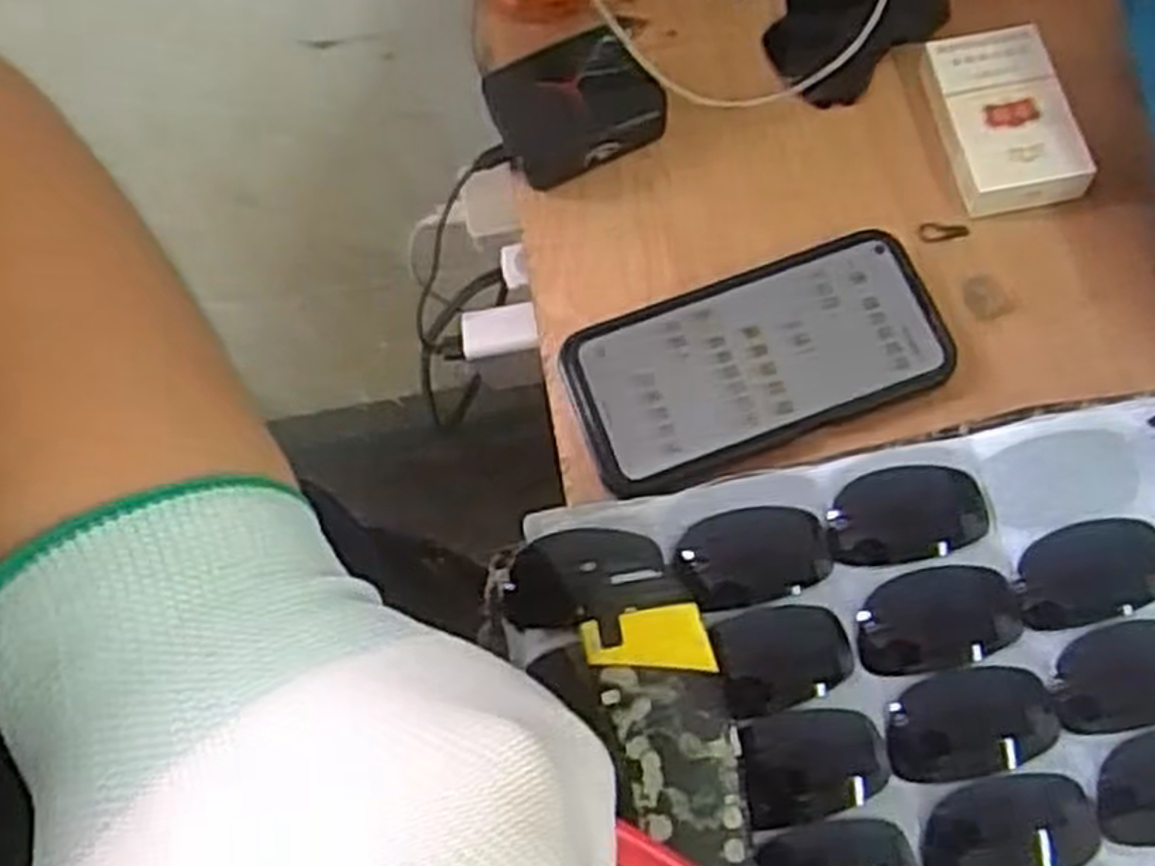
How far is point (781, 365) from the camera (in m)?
0.485
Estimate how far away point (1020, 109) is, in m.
0.520
